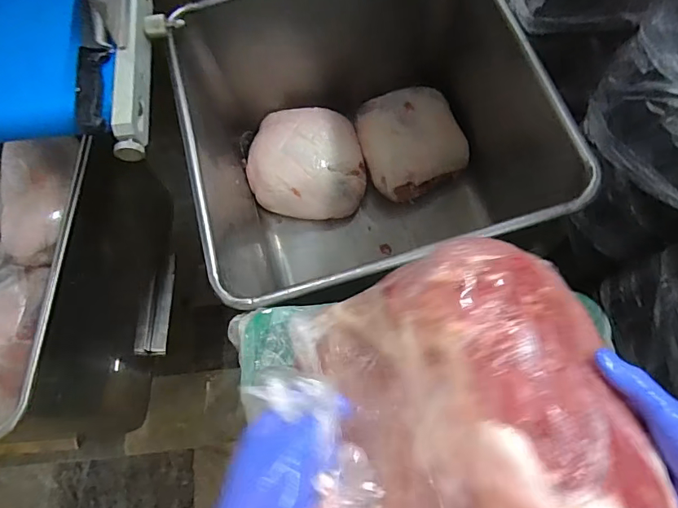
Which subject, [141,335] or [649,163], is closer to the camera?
[649,163]

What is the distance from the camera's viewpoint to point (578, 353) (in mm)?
358

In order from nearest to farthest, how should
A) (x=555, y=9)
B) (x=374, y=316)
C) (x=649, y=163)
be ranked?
(x=374, y=316)
(x=649, y=163)
(x=555, y=9)

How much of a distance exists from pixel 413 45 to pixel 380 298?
36.43 inches

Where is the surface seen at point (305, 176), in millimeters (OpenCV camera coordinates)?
(-88, -202, 1195)

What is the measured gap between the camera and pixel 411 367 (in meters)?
0.39

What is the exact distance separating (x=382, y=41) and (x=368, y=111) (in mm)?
185

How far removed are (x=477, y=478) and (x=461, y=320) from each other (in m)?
0.11

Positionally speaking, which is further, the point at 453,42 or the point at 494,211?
the point at 494,211

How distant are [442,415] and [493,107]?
0.92m

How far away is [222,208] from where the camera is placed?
1040 mm

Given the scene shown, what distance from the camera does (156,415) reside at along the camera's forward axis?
1.28 metres

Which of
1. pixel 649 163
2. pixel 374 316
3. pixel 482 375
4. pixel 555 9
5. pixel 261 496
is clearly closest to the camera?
pixel 261 496

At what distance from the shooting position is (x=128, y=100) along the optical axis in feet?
1.89

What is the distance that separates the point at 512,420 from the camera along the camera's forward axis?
0.33m

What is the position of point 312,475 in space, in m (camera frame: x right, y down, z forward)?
(-0.018, 0.150, 0.320)

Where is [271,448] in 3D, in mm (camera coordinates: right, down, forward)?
(-46, 132, 321)

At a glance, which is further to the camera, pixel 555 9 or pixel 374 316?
pixel 555 9

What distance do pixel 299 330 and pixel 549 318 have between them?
257 mm

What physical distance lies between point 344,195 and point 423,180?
0.703ft

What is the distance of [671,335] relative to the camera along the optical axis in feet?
3.01

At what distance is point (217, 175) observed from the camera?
1020 mm

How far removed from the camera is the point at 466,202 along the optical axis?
1.29 metres
